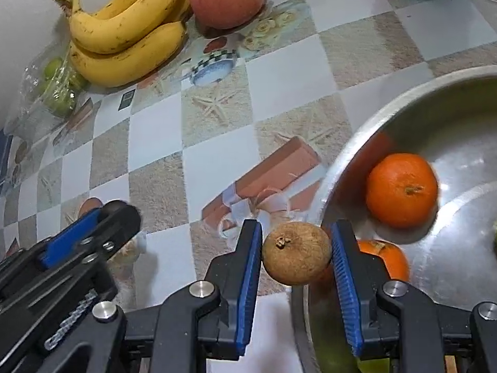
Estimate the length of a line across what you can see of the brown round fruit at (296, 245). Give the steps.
Physical size: about 2.5 cm
Endpoints: (293, 220), (301, 285)
Size in the image = sqrt((301 - 293)^2 + (285 - 220)^2) = 65 px
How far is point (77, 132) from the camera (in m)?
0.33
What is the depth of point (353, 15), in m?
0.25
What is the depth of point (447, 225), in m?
0.17
